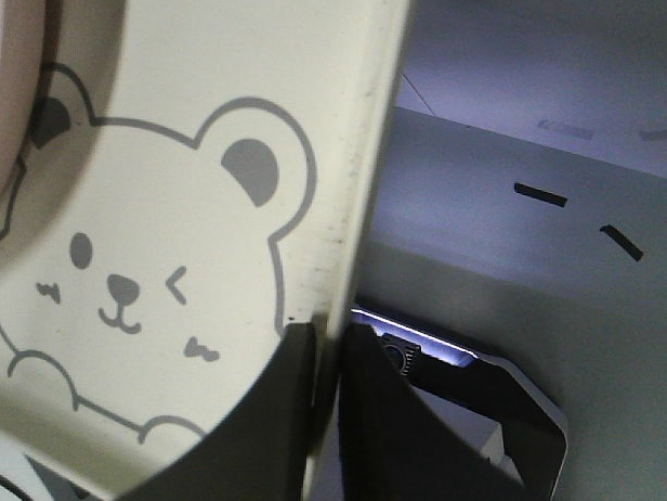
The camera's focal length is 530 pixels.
<question>How far away does the bear drawing at (x=135, y=259) sit from the point where this was shot?</question>
<answer>about 140 millimetres</answer>
<question>Distance of point (x=217, y=451) from the lens?</question>
<answer>about 70 millimetres</answer>
<question>Of the two, point (x=302, y=89) and point (x=649, y=440), which one is farther back?</question>
<answer>point (x=649, y=440)</answer>
<question>For this image, determine the depth of point (x=81, y=412).</question>
<answer>about 152 millimetres</answer>
<question>How much further away from here is point (x=73, y=34) than point (x=365, y=329)?</question>
<answer>about 23 millimetres</answer>
<question>Estimate the distance between the camera and point (x=295, y=292).</question>
<answer>about 124 millimetres</answer>
<question>Compute the norm of the vector from point (x=365, y=329) to the bear drawing at (x=135, y=259).</question>
<answer>about 66 millimetres</answer>
